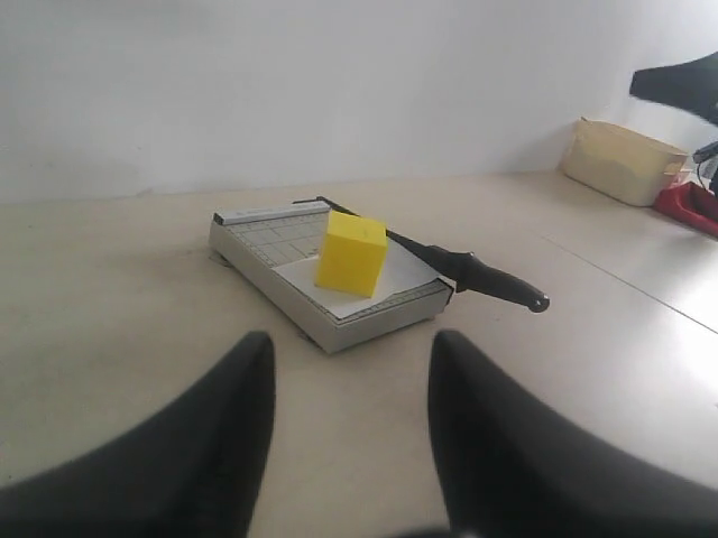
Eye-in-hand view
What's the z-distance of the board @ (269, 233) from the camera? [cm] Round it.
62 cm
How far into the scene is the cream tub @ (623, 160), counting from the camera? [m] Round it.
1.30 m
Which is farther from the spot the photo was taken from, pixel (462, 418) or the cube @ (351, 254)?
the cube @ (351, 254)
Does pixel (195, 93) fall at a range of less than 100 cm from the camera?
yes
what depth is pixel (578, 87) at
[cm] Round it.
129 cm
